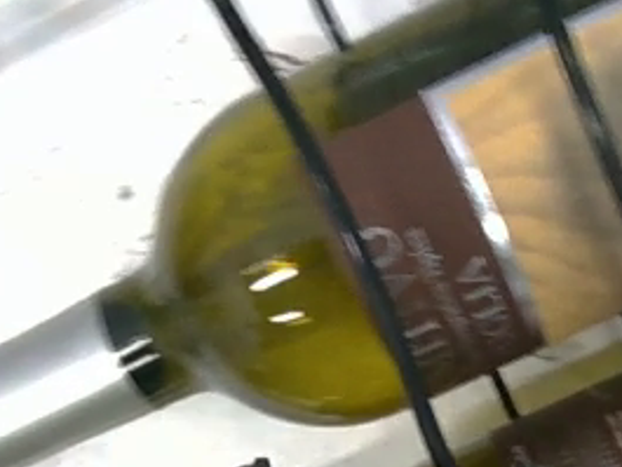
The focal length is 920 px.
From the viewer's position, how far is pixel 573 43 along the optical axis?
0.16 meters

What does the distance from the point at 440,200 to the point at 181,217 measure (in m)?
0.06

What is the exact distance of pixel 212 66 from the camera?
0.25 meters

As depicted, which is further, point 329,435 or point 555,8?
point 329,435

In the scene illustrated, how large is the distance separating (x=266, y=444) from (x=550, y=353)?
0.09 metres

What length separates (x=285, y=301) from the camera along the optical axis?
0.17m

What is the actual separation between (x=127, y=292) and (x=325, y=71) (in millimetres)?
61

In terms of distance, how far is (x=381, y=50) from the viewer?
0.571ft

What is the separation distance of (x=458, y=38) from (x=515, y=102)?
0.057 feet

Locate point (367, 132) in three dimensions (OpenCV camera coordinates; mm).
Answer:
(10, -17, 164)

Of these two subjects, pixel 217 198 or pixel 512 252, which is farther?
pixel 217 198

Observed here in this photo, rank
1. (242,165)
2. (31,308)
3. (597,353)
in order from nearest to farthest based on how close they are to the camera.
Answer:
1. (242,165)
2. (597,353)
3. (31,308)

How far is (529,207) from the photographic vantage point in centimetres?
15.6

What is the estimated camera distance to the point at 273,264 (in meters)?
0.17

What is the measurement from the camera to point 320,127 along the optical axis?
16.8 cm

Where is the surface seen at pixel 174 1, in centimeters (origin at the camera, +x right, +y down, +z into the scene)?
(-3.4, -5.9, 25.2)

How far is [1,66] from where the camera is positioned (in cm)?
26.3
